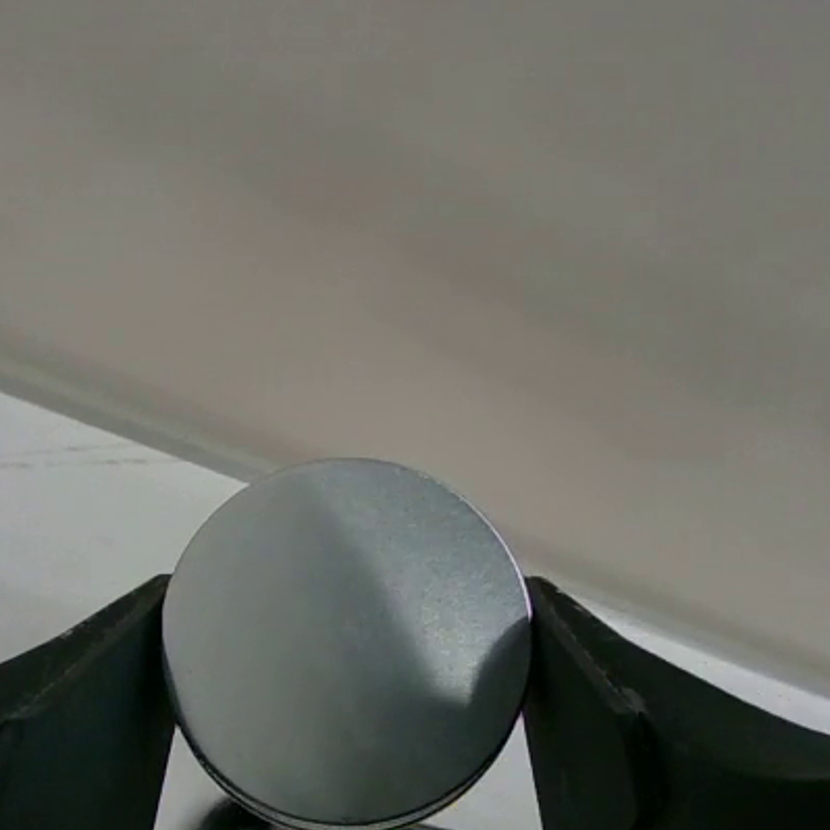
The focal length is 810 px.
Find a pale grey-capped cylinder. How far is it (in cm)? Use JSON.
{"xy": [346, 604], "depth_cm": 12.5}
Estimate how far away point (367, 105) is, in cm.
49.5
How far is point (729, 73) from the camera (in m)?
0.450
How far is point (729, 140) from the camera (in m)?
0.474
